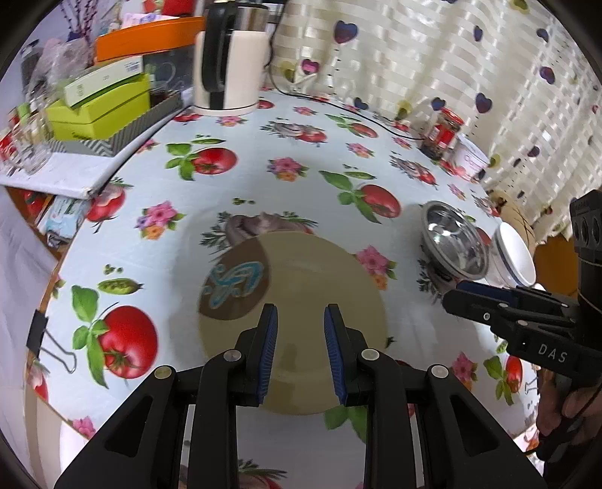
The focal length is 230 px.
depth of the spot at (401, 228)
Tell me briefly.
29.3 cm, roughly.
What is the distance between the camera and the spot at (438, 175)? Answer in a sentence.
Its depth is about 43.1 cm.
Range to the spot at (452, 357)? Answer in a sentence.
It's 20.3 cm away.
